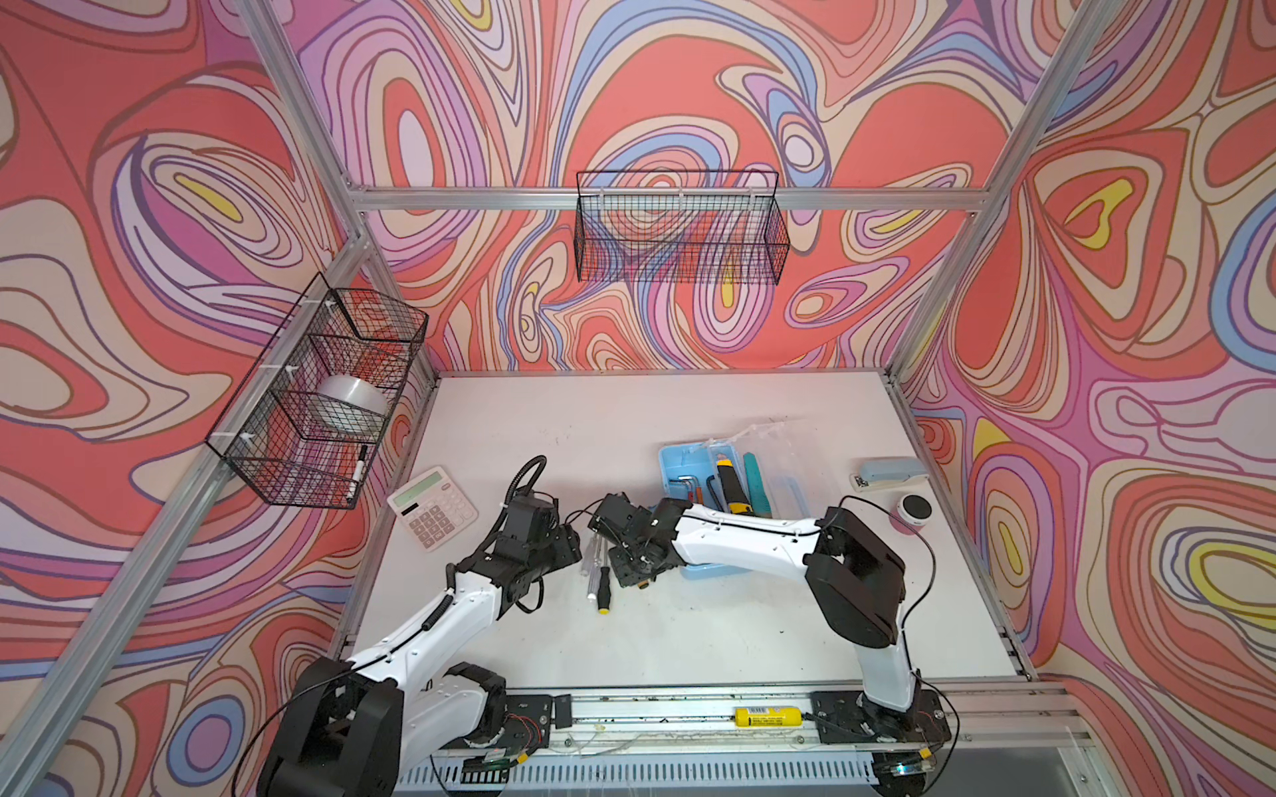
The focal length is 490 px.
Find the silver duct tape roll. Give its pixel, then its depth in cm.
(353, 407), 71.1 cm
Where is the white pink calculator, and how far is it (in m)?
(435, 509), 0.965 m
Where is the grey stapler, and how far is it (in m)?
(876, 473), 0.984 m
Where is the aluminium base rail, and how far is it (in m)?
(1036, 716), 0.769 m
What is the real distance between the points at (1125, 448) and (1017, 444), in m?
0.19
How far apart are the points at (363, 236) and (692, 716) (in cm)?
105.0
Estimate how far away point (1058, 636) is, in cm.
79.0
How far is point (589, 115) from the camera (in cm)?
84.7
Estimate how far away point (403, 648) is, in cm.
47.1
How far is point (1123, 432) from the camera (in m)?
0.68
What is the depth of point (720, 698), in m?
0.78
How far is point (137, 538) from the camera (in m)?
0.54
